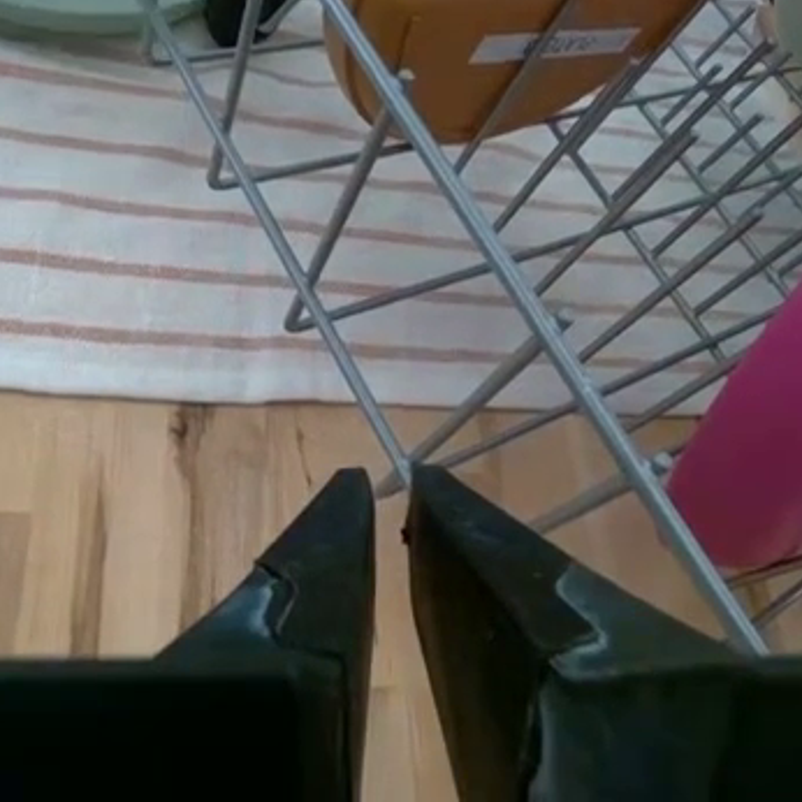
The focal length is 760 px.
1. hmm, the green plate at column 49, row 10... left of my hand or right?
left
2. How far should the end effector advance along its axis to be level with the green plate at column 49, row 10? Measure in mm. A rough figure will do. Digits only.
298
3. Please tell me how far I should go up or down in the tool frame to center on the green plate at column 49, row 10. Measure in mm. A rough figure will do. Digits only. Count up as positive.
95
